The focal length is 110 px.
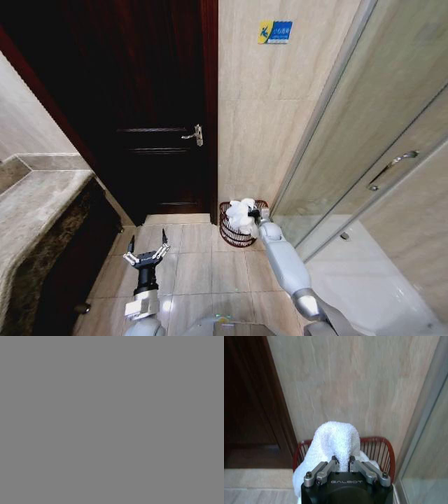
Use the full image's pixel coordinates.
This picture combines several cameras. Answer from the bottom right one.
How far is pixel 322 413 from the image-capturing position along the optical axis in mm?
447

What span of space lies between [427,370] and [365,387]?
193mm

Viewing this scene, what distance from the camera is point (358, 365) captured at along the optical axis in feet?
1.164

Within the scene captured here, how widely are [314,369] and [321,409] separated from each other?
118 millimetres

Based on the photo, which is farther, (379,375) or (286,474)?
(286,474)

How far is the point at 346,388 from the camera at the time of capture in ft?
1.295

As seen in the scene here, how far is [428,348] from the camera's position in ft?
1.065

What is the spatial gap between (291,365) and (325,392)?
0.417 feet

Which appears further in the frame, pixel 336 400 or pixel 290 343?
pixel 336 400

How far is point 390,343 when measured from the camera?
0.323 m

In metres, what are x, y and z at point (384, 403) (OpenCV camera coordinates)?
(0.172, -0.051, 0.419)

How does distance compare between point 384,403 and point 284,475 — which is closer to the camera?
point 384,403

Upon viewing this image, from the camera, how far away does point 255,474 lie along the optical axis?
2.752ft

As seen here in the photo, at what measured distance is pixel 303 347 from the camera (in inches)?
13.14

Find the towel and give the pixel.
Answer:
[335,441]

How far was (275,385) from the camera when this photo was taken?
38.8cm

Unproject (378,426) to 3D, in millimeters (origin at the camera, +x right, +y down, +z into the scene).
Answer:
(170, 14, 471)

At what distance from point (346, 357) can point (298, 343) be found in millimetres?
145
